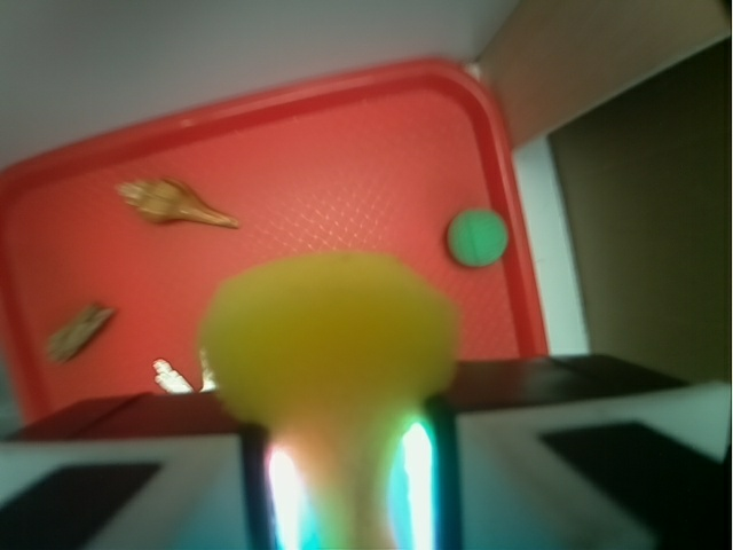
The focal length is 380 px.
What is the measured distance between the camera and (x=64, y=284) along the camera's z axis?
11.08 inches

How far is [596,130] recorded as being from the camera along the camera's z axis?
9.40 inches

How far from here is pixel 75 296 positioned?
0.282 metres

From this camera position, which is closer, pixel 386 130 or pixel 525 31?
pixel 525 31

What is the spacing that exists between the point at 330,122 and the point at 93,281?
218mm

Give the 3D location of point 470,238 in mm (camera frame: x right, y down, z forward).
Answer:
(82, -28, 253)

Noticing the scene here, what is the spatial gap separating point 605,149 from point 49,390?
0.448m

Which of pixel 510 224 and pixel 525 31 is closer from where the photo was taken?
pixel 525 31

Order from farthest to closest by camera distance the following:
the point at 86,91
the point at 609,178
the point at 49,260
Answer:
the point at 49,260 → the point at 609,178 → the point at 86,91

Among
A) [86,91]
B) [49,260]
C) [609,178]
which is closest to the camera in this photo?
[86,91]

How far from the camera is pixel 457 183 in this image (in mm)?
284

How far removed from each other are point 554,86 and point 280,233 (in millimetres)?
200

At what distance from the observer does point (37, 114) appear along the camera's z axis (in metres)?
0.216

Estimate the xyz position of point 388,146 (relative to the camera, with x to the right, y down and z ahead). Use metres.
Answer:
(0.031, -0.101, 0.282)

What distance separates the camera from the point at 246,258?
284 mm

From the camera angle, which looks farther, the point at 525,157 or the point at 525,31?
the point at 525,157

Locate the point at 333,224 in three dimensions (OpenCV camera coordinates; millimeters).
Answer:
(-11, -42, 284)

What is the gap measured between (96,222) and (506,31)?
32.0 centimetres

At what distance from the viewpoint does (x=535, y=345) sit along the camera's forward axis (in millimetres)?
281

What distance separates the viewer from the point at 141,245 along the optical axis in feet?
0.923

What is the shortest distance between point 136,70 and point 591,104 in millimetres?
249

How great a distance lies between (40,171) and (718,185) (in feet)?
1.402

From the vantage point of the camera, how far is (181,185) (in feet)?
0.878
